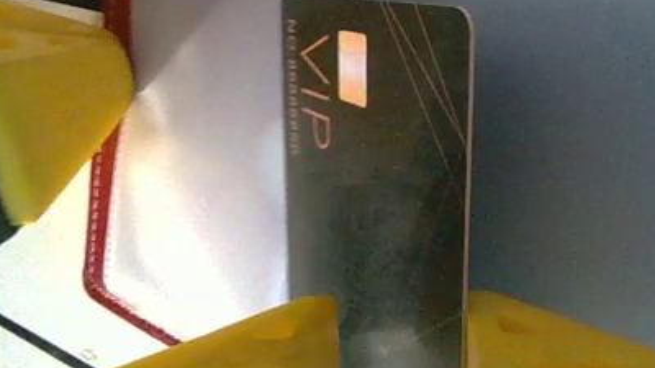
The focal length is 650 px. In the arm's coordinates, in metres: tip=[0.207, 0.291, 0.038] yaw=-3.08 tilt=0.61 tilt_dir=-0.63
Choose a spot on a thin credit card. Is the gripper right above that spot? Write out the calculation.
Thin credit card: at (377, 71)
Spot straight below the gripper: (393, 328)
Offset right in the picture ≈ 0.001 m
Offset up in the picture ≈ 0.038 m
Picture right, in the arm's axes = (cos(yaw), sin(yaw)) = (cos(-3.08), sin(-3.08)) = (-0.998, -0.062)
Picture up, in the arm's axes = (-sin(yaw), cos(yaw)) = (0.062, -0.998)
Move = offset right × picture right + offset up × picture up = 0.001 × (-0.998, -0.062) + 0.038 × (0.062, -0.998) = (0.001, -0.038) m
New position = tip + move = (0.207, 0.291) + (0.001, -0.038) = (0.208, 0.253) m
Distance to move = √(0.001² + (-0.038)²) = 0.038 m
Lined up (within 0.02 m)? 0.038 ≥ 0.02, so no
